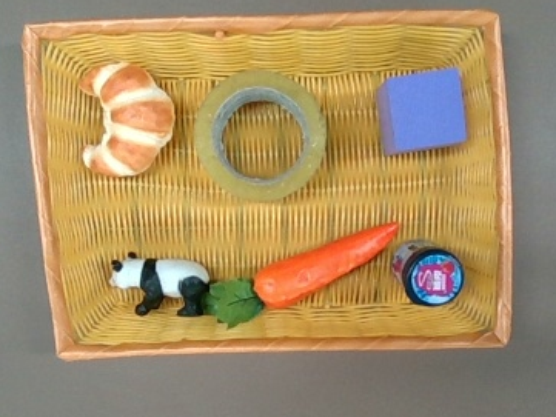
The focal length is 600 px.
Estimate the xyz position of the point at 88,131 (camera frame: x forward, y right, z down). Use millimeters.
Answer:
(558, -172, -69)

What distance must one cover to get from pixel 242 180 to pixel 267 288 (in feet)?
0.320

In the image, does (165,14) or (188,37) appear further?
(165,14)

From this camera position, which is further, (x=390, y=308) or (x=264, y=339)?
(x=390, y=308)

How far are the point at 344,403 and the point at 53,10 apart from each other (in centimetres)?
46.0

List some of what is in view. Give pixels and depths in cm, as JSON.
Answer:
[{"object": "tray", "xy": [348, 202], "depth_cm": 56.0}]

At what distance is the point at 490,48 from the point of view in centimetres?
50.0

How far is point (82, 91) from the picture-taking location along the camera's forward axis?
0.552 meters

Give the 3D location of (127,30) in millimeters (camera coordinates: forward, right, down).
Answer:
(510, -124, -146)

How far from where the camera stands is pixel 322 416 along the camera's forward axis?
567 millimetres

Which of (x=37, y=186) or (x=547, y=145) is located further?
(x=547, y=145)

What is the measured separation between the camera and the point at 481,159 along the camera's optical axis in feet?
1.695

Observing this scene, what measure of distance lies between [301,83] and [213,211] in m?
0.144

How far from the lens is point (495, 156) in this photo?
0.502 meters

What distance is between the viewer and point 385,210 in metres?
0.559

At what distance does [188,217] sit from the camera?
565 mm

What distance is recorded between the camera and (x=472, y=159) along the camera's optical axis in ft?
1.727

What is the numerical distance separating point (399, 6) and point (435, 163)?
0.485ft
